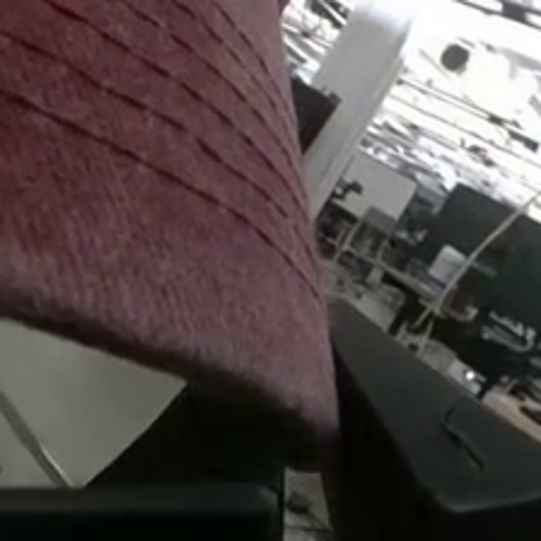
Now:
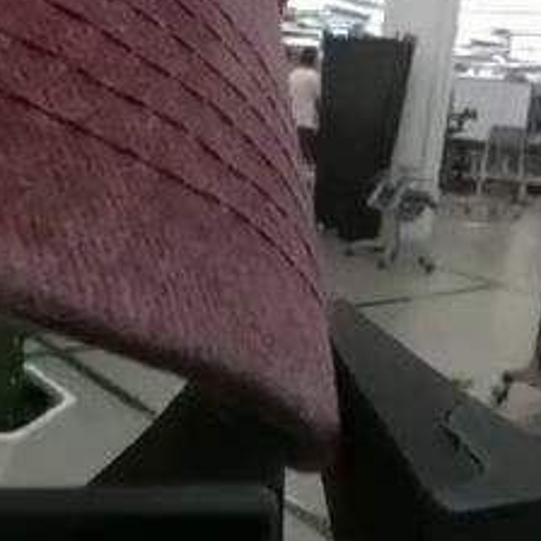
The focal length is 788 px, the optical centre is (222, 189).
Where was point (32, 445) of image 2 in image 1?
out of view
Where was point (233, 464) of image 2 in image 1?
on the gripper
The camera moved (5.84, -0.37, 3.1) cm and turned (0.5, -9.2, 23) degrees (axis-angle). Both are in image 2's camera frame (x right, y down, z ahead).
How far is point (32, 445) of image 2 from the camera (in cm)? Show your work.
Match in image 1: out of view, so can't triangulate
Depth ~ 54.0 cm
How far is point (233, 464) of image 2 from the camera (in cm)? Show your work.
Match in image 1: it moves with the camera, so can't triangulate
Depth ~ 6.2 cm
